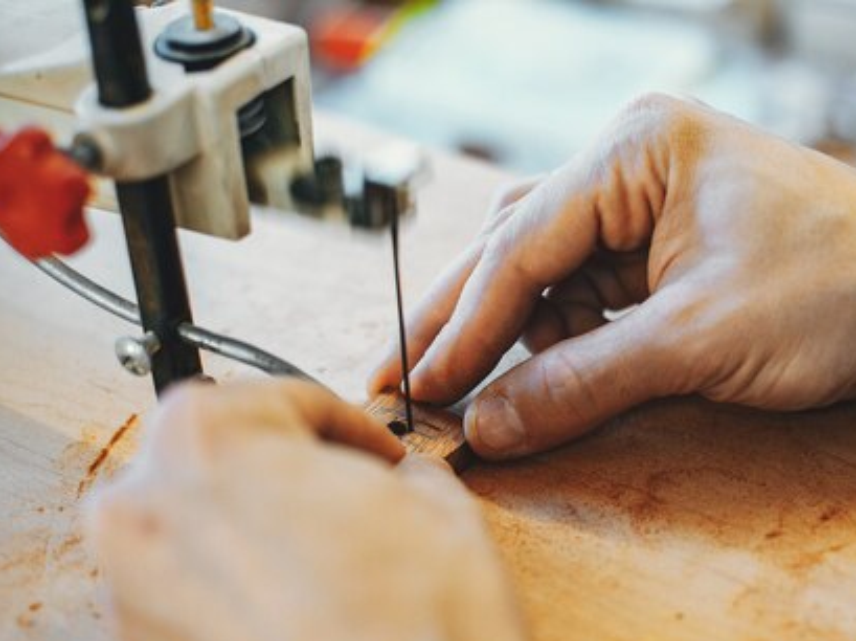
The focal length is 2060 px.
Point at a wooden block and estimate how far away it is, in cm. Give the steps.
Position in the image: (425, 430)
Opposite edges: (371, 401), (471, 457)
Span in pixels = √((471 − 371)² + (457 − 401)²) = 115 px
True span ≈ 3.0 cm
Depth = focal length × true span / span in pixels = 2060 × 3.0 / 115 = 53.7 cm
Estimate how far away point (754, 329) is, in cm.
52.4
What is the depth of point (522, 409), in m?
0.522
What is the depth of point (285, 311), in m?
0.580
